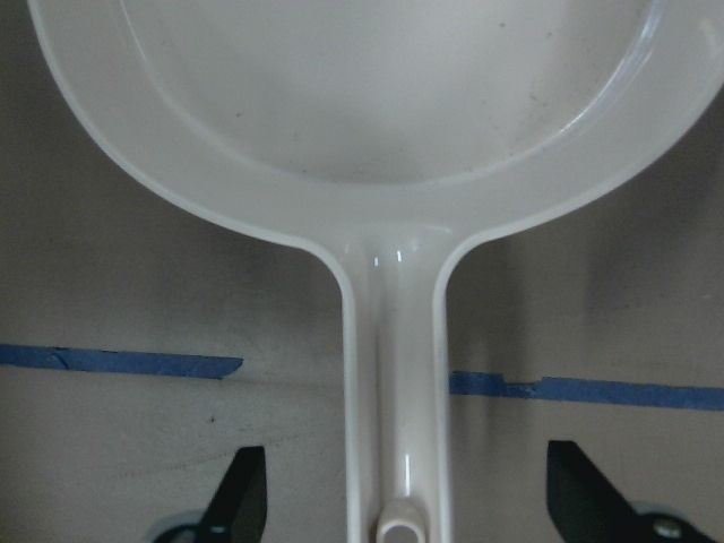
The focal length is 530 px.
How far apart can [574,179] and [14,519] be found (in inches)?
12.23

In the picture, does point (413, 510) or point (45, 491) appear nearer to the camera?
point (413, 510)

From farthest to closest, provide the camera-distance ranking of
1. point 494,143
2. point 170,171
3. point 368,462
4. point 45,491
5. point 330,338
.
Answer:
1. point 45,491
2. point 330,338
3. point 494,143
4. point 170,171
5. point 368,462

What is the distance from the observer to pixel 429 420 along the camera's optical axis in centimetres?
16.7

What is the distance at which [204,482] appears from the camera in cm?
25.7

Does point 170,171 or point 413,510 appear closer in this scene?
point 413,510

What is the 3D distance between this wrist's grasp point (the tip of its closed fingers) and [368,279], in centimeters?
5.7

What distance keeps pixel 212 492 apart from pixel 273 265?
0.118 m

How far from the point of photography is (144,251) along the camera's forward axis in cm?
23.8

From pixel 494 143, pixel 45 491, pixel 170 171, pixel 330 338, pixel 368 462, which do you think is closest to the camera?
pixel 368 462

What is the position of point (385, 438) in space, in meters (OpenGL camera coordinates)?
(0.007, -0.053, -0.168)

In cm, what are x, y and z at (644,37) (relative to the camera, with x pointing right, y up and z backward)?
(10.3, 8.6, -19.3)

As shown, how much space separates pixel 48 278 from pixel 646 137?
0.837 feet

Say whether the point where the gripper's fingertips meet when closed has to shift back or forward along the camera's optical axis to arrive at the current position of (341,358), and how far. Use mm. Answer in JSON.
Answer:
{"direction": "forward", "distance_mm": 81}

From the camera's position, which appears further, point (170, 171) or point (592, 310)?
point (592, 310)

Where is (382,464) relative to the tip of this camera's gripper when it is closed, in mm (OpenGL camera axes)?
(-6, -4, -9)

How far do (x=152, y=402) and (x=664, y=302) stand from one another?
238mm

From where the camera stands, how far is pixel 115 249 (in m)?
0.239

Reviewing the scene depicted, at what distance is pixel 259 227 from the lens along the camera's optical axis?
0.186 metres

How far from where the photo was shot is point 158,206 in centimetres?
23.4

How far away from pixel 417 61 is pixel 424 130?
2.8 centimetres

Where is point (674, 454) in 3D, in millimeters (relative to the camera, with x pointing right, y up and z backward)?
(142, -84, -240)

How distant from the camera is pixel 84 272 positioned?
0.793 ft

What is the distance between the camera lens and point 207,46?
218 millimetres

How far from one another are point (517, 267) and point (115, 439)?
0.207m

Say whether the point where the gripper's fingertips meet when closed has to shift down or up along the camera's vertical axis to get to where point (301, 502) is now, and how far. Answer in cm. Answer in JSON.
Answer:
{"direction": "down", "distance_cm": 5.5}

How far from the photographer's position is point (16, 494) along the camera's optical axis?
0.264 meters
